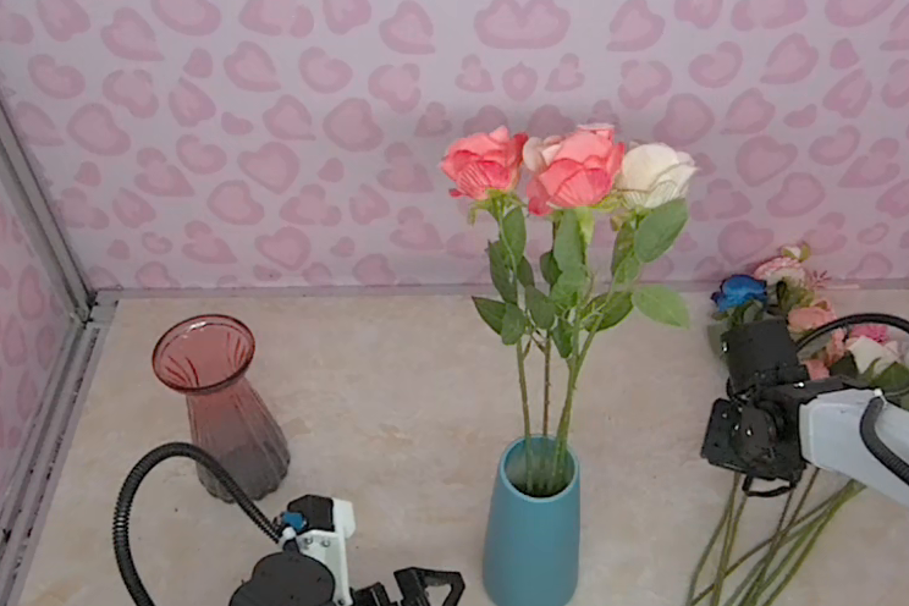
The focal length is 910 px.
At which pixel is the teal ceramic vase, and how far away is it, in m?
(535, 503), 0.783 m
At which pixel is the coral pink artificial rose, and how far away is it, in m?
(485, 165), 0.717 m
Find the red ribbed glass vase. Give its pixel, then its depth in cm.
(204, 358), 92.5 cm
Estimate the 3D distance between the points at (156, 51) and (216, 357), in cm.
35.7
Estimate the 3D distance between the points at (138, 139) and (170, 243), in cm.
16.3
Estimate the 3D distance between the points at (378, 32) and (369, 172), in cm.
18.6
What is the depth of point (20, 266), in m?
1.143
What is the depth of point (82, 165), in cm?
111.4
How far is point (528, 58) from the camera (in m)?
1.012
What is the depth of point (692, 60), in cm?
102.3
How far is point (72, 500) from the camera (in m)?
1.046
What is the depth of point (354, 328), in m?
1.203
